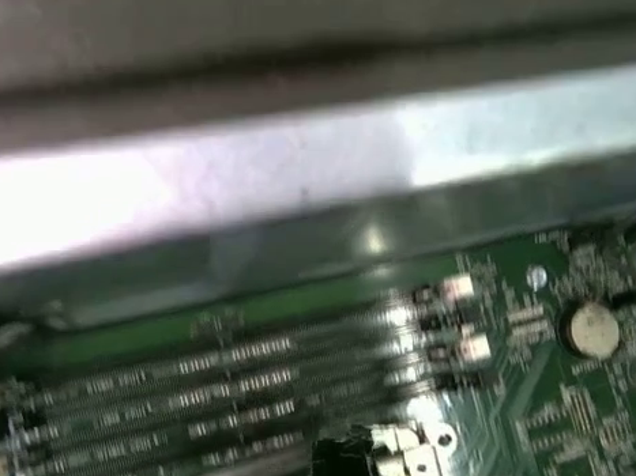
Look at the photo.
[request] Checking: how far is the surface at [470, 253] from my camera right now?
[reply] approx. 20.3 cm
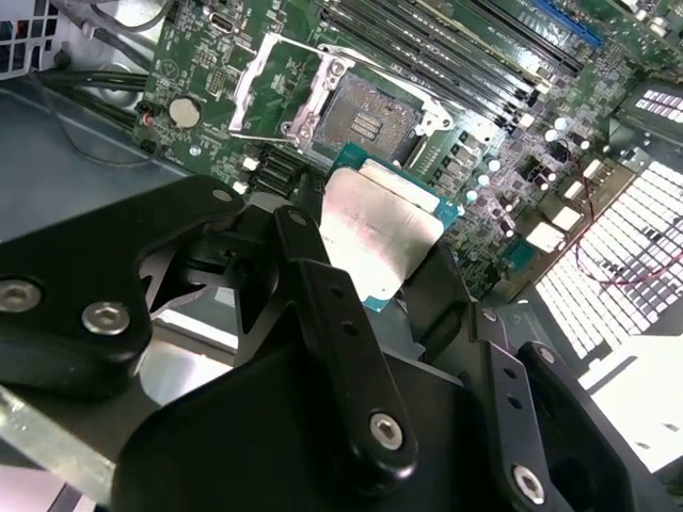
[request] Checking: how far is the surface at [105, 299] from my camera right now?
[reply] approx. 6.7 cm
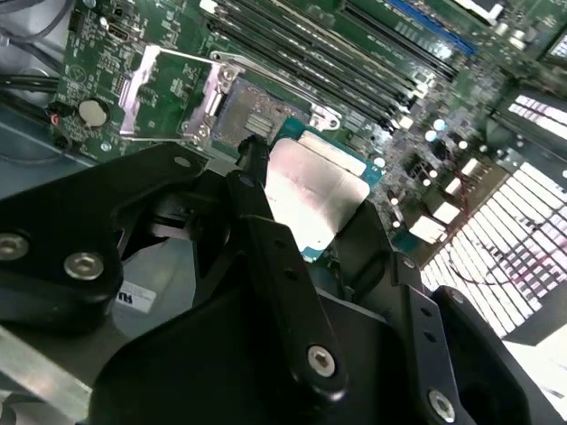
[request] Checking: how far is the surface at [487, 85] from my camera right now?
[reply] approx. 24.6 cm
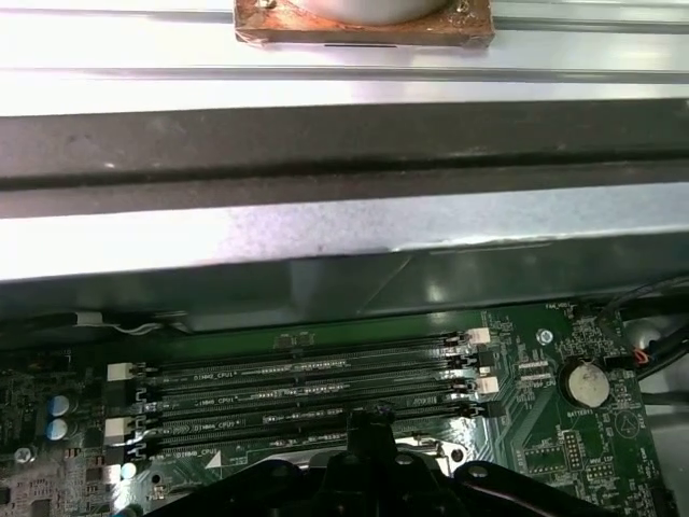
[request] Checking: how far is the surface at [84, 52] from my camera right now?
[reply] approx. 23.8 cm
